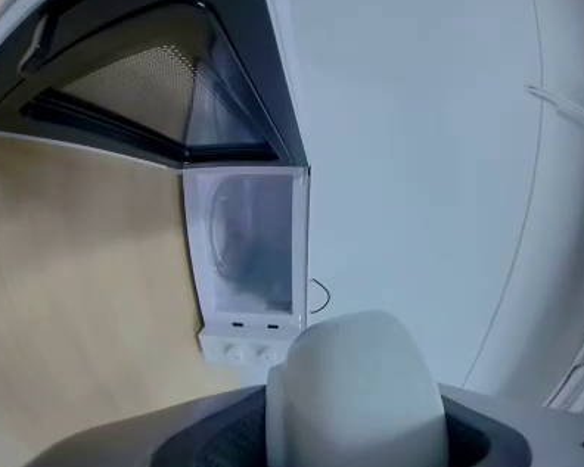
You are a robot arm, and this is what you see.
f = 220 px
Find the depth of the bowl at <359, 410>. Report lengths in centimetres. About 6.3 cm from the camera.
Estimate how far from the lens point <204, 204> is. Report lengths in centimetres. 41.0 cm, roughly.
Which lies at the greater depth: point <289, 332> or point <332, 103>? I think point <332, 103>.
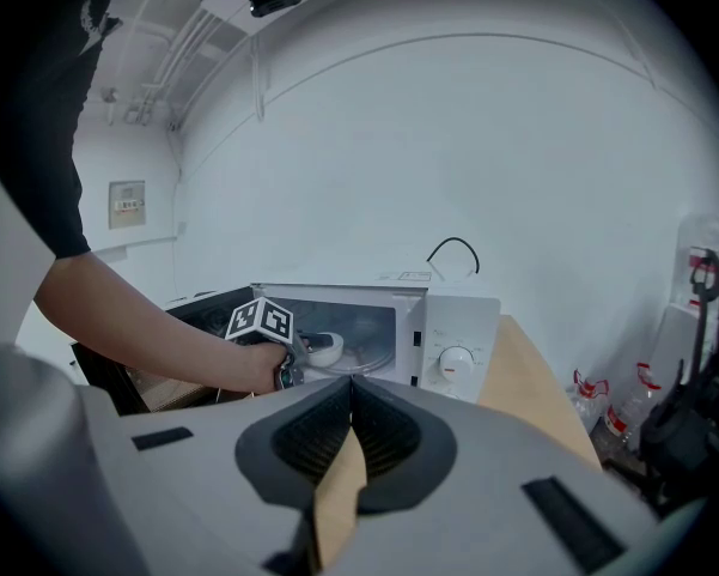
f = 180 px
Find the depth of point <396, 297>. Report lengths in centimetres. About 22.6 cm from the camera.
Estimate how far from the lens point <245, 180> is. Report lengths in centimetres. 96.8 cm, roughly.
Which lies at the greater depth: point <400, 192> or the bowl at <323, 353>? I think point <400, 192>.
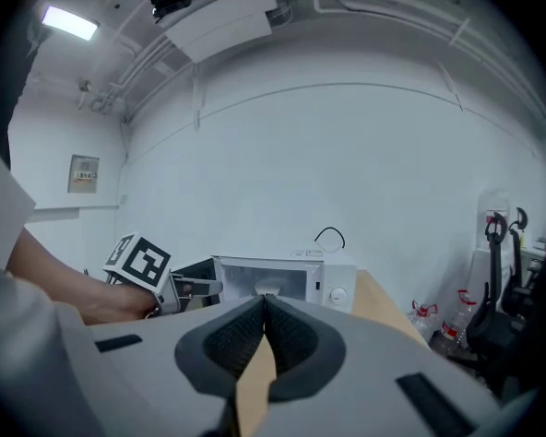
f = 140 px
Find the depth of point <358, 112>. Report lengths in centimetres. About 74.0 cm from the camera.
Estimate how far from the lens point <151, 155> is. Report lengths in centimetres. 124.6 cm, roughly.
